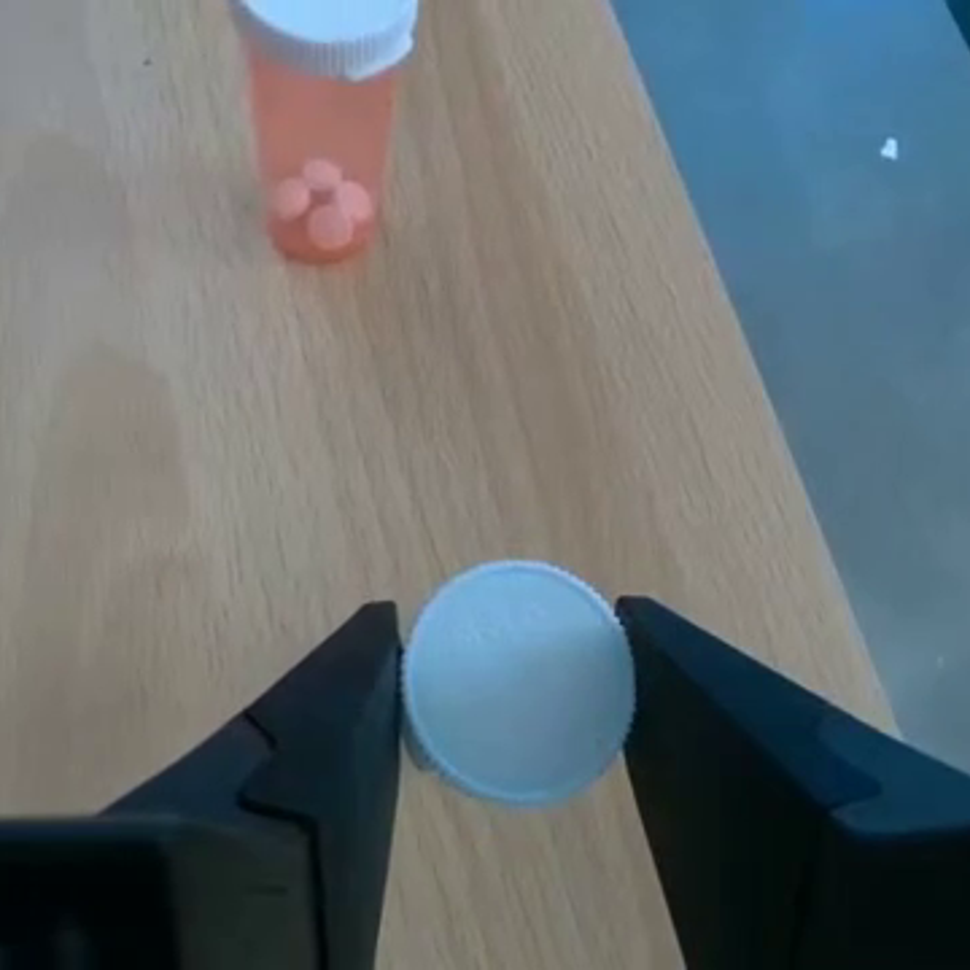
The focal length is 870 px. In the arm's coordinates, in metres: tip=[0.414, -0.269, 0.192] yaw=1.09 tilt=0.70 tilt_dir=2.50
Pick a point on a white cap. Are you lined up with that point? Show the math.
White cap: pixel (515, 674)
Where the gripper would land if lowered straight down: (521, 633)
Offset right in the picture ~ -0.003 m
Offset up in the picture ~ -0.006 m
Picture right, in the arm's axes = (cos(yaw), sin(yaw)) = (cos(1.09), sin(1.09)) = (0.462, 0.887)
Picture up, in the arm's axes = (-sin(yaw), cos(yaw)) = (-0.887, 0.462)
Move = offset right * picture right + offset up * picture up = -0.003 * (0.462, 0.887) + (-0.006) * (-0.887, 0.462) = (0.004, -0.005) m
Goal = tip + move = (0.414, -0.269) + (0.004, -0.005) = (0.418, -0.274) m
Length of the move = sqrt(0.004**2 + (-0.005)**2) = 0.006 m
Lined up (within 0.02 m)? 0.006 < 0.02, so yes
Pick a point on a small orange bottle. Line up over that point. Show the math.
Small orange bottle: pixel (330, 44)
Where the gripper would land if lowered straight down: (521, 633)
Offset right in the picture ~ -0.027 m
Offset up in the picture ~ 0.077 m
Picture right, in the arm's axes = (cos(yaw), sin(yaw)) = (cos(1.09), sin(1.09)) = (0.462, 0.887)
Picture up, in the arm's axes = (-sin(yaw), cos(yaw)) = (-0.887, 0.462)
Move = offset right * picture right + offset up * picture up = -0.027 * (0.462, 0.887) + 0.077 * (-0.887, 0.462) = (-0.081, 0.012) m
Goal = tip + move = (0.414, -0.269) + (-0.081, 0.012) = (0.333, -0.257) m
Length of the move = sqrt((-0.081)**2 + 0.012**2) = 0.082 m
Lined up before the move (within 0.02 m)? 0.082 >= 0.02, so no
